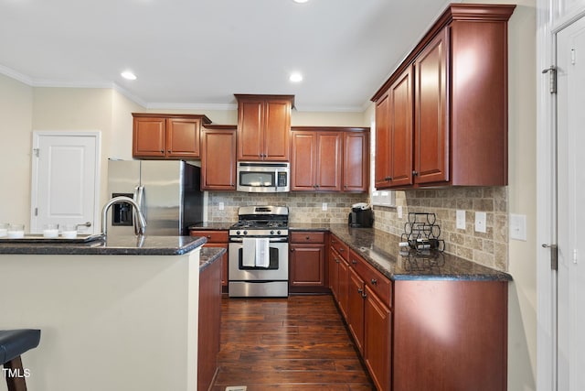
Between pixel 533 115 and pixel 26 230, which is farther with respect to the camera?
pixel 26 230

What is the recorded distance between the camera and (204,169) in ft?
13.2

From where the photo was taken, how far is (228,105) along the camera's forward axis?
14.1ft

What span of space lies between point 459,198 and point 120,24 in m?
2.94

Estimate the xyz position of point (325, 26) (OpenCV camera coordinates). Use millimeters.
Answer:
(266, -1349, 2287)

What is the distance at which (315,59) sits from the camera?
2834mm

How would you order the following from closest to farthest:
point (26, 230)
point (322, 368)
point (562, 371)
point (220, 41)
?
point (562, 371)
point (322, 368)
point (220, 41)
point (26, 230)

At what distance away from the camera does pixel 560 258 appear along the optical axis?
126 cm

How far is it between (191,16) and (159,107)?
2.37 m

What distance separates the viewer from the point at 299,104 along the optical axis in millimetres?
4246

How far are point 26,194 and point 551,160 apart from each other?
488 cm

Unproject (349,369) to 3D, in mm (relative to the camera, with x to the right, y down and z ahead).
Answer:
(428, 1302, 2148)

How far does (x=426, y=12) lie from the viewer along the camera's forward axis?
6.91ft

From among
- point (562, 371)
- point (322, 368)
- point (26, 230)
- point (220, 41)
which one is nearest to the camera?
point (562, 371)

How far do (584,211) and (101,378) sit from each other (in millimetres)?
2248

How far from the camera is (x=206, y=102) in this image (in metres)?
4.18

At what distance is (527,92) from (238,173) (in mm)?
3173

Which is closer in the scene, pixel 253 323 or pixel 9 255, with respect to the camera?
pixel 9 255

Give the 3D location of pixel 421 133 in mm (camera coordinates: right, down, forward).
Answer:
(822, -395, 1822)

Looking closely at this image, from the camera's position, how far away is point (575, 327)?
3.95 ft

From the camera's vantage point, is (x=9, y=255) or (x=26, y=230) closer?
(x=9, y=255)

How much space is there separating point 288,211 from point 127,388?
3093 mm

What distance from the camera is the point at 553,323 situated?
1.29 m
